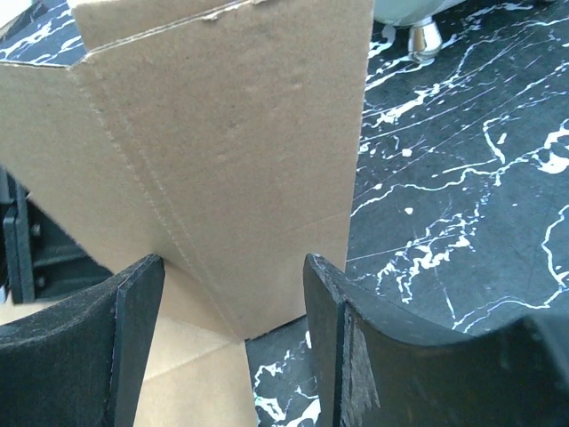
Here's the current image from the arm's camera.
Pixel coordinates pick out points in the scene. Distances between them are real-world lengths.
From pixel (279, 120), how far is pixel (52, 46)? Roughly 43.7 centimeters.
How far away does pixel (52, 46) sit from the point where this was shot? Somewhere near 41.9 centimeters.
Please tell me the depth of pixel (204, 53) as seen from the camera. The depth is 8.8 centimeters.
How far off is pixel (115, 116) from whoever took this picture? 9.0 centimeters.
